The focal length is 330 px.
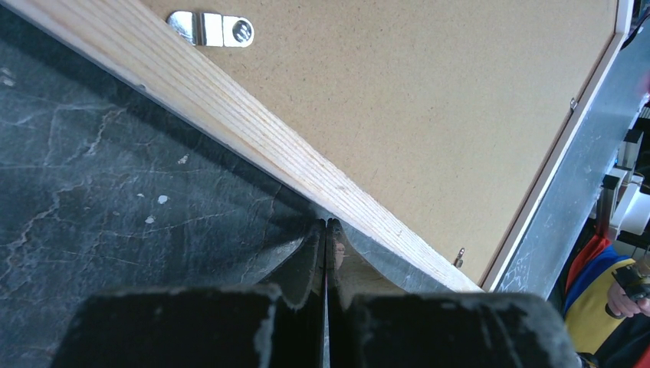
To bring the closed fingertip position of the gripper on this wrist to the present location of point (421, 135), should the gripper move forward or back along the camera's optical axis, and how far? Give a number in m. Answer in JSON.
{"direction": "forward", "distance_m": 0.025}

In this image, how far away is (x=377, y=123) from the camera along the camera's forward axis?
147 mm

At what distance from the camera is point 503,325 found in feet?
0.103

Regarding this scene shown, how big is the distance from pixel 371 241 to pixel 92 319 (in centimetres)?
16.2

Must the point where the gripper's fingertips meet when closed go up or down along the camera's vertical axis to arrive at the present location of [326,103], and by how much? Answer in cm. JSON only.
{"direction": "up", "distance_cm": 4.9}

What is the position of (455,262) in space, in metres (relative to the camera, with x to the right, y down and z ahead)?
(0.100, 0.062, 0.263)

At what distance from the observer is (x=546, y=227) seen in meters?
0.478

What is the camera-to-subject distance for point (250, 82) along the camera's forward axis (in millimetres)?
100

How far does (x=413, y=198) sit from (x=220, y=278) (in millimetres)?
113

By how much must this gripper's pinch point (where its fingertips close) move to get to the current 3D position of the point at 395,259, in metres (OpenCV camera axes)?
(0.044, 0.029, 0.064)

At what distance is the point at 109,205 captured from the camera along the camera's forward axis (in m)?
0.092

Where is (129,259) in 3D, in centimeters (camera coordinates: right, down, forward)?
(-6.2, 2.3, 10.1)

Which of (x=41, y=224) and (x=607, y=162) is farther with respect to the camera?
(x=607, y=162)

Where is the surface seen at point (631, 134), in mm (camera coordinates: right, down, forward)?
(673, -113, 734)

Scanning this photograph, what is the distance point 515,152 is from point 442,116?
0.425 ft

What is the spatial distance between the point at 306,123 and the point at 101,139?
6.3cm

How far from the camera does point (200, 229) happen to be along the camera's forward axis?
0.372 ft

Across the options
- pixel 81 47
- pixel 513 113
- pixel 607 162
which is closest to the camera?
pixel 81 47

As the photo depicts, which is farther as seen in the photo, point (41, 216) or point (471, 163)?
point (471, 163)

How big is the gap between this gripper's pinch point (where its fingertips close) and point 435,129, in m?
0.083

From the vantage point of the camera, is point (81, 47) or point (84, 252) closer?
point (81, 47)

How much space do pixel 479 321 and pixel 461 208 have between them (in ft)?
0.724

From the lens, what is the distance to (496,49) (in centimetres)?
19.6

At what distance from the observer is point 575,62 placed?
302 mm

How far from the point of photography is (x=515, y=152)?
10.70 inches

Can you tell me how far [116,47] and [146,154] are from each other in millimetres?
33

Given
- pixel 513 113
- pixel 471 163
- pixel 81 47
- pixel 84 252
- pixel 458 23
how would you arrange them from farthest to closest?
pixel 513 113 → pixel 471 163 → pixel 458 23 → pixel 84 252 → pixel 81 47
